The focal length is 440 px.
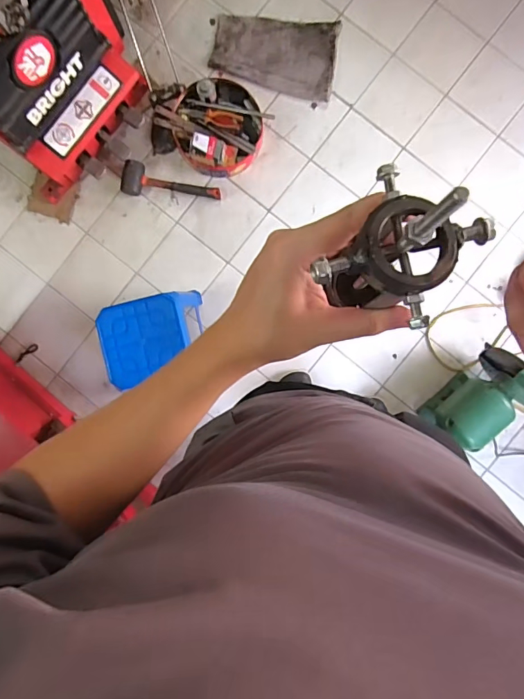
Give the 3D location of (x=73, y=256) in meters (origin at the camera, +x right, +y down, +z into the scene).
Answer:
(-0.578, -0.286, 1.361)

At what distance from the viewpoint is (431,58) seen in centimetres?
132.3

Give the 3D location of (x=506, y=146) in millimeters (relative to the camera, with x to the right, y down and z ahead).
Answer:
(724, -601, 1313)

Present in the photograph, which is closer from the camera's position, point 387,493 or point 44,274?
point 387,493

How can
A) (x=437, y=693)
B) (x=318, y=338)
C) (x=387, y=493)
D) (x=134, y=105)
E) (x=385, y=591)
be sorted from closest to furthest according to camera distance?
(x=437, y=693)
(x=385, y=591)
(x=387, y=493)
(x=318, y=338)
(x=134, y=105)

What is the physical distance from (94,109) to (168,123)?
8.80 inches

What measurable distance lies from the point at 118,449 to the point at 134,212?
1185 millimetres

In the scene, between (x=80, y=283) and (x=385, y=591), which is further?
(x=80, y=283)

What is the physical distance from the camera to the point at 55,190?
52.96 inches

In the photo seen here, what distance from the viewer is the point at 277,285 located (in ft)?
0.89

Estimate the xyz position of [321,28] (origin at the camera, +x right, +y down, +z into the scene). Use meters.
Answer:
(0.175, -0.949, 1.311)

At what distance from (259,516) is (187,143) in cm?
132.3

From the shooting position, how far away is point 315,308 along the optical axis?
0.900 ft

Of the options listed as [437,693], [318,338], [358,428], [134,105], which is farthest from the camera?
[134,105]

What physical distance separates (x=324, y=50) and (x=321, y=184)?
0.39m

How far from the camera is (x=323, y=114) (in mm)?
1327

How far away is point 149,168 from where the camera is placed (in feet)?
4.43

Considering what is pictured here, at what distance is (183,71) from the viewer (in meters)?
1.35

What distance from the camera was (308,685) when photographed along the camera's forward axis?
12.3 cm

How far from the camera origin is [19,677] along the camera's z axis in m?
0.12

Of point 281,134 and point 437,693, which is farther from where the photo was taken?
point 281,134

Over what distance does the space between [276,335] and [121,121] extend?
1.28 m

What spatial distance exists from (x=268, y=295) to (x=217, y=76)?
4.363 ft
